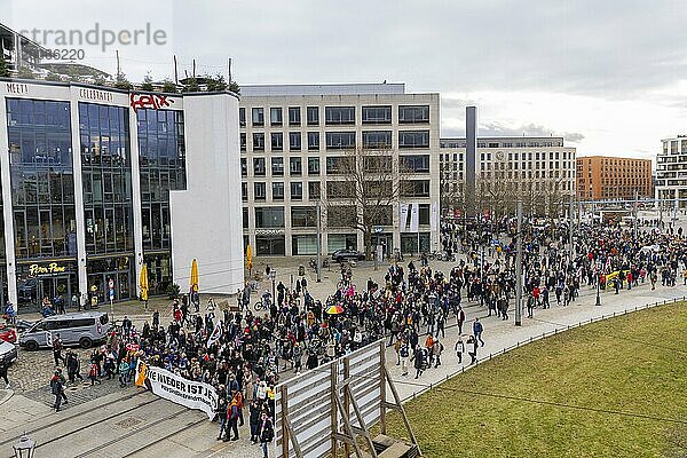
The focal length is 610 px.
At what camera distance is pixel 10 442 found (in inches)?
680

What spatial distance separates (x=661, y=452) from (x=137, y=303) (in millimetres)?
29992

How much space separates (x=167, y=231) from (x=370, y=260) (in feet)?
66.8

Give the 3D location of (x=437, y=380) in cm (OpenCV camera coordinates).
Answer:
(332, 533, 2155)

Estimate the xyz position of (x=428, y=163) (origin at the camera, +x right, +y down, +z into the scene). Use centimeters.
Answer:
(840, -648, 6034)

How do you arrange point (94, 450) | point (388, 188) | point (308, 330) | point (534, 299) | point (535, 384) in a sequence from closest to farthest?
1. point (94, 450)
2. point (535, 384)
3. point (308, 330)
4. point (534, 299)
5. point (388, 188)

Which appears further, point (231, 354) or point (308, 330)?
point (308, 330)

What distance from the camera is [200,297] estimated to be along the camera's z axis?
39.5 m

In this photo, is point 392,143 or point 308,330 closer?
point 308,330

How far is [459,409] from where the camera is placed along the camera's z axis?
18797mm

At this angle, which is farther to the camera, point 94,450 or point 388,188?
point 388,188

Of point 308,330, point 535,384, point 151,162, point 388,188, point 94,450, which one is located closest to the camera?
point 94,450

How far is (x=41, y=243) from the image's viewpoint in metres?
35.2

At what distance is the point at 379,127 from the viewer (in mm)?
60562

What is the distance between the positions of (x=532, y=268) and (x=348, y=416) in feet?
104

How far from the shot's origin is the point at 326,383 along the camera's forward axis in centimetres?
1230

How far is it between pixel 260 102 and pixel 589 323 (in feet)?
135

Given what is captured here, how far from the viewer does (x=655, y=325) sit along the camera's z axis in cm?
2855

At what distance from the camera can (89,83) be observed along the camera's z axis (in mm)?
36500

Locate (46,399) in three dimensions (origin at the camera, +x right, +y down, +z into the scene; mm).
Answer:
(-9961, 5700, 20547)

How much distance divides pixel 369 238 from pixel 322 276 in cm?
721

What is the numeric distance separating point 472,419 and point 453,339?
9.31m

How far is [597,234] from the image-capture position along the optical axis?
218 ft
